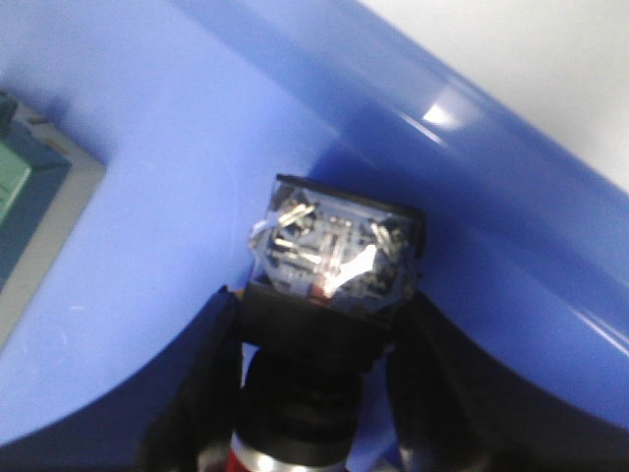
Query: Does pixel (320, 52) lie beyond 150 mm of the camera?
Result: nope
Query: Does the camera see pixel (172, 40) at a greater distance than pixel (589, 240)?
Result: yep
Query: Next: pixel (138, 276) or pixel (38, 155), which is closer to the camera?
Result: pixel (38, 155)
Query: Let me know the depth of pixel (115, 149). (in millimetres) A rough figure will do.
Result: around 147 mm
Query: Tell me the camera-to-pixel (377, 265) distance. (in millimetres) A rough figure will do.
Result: around 106 mm
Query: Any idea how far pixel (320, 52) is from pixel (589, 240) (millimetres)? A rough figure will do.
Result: around 66 mm
